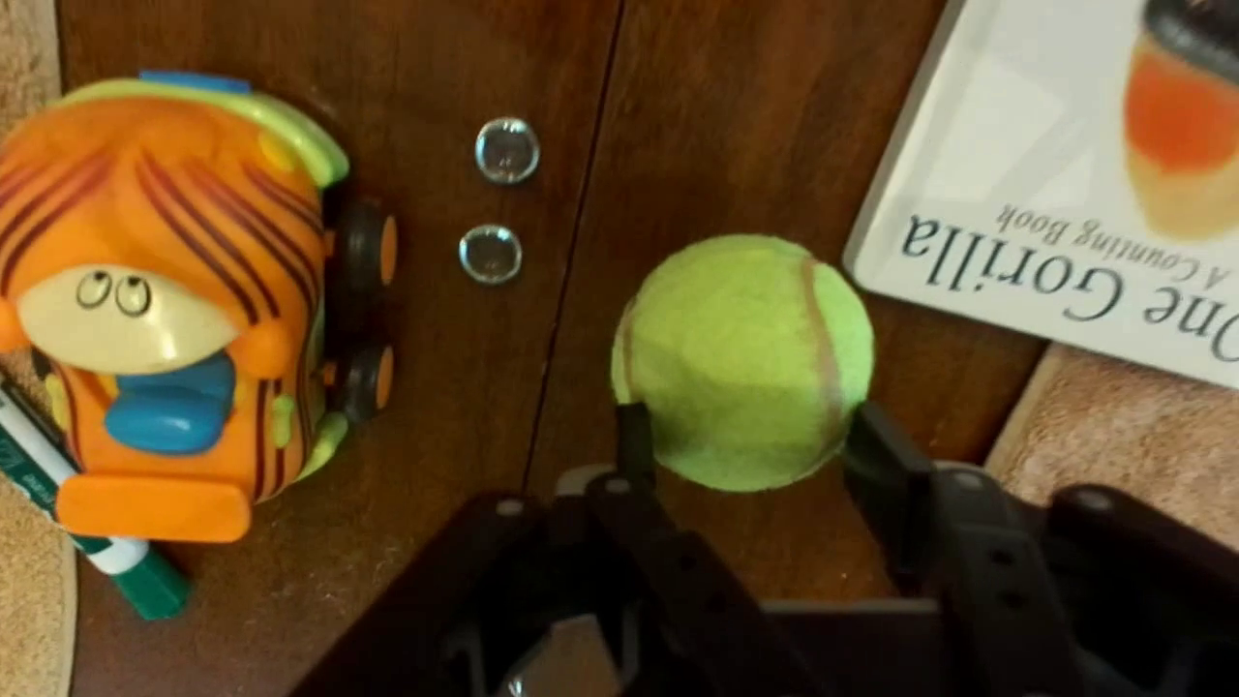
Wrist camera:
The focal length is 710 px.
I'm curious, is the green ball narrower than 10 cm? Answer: yes
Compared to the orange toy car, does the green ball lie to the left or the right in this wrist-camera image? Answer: right
